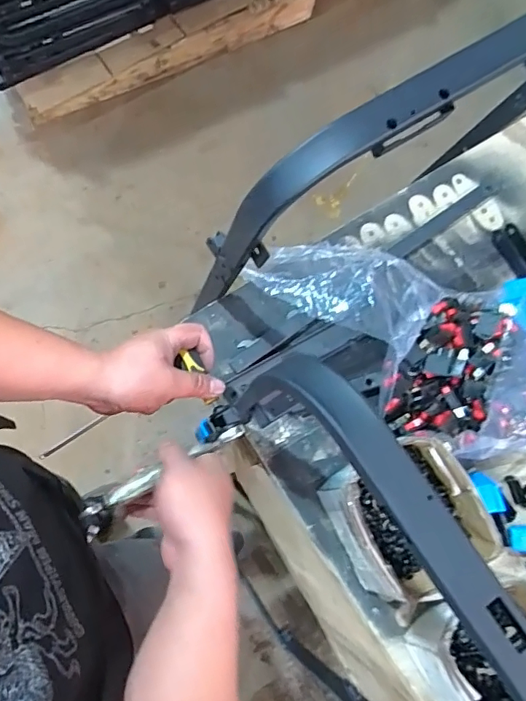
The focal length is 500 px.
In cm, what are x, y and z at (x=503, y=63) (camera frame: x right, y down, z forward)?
(18.3, -22.6, 44.5)

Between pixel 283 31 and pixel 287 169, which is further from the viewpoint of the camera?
pixel 283 31

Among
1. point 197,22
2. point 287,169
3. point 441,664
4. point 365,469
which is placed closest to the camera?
point 365,469

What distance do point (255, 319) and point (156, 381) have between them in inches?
10.01

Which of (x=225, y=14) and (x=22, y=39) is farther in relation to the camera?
(x=225, y=14)

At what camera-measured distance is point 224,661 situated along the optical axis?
1.092 ft

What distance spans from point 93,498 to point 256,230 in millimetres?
1021

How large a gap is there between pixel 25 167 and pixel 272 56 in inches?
35.81

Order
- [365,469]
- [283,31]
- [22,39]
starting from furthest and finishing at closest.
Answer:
1. [283,31]
2. [22,39]
3. [365,469]

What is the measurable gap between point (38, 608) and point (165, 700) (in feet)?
0.36

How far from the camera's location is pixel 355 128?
39.2 cm

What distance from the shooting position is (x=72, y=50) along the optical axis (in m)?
1.43

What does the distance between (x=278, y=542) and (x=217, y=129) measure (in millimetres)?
1226

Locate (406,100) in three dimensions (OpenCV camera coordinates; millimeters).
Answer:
(100, -185, 405)

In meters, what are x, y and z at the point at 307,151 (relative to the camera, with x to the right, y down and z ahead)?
(0.027, -0.147, 0.392)

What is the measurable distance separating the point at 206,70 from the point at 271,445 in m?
1.50

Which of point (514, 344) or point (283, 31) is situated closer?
point (514, 344)

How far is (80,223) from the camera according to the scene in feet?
4.76

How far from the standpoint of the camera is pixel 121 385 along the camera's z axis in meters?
0.43

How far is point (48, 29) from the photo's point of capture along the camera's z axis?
132.0 cm

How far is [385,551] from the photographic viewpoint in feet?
1.99

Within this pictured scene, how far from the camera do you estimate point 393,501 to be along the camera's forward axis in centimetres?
31.6

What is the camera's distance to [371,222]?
28.93 inches
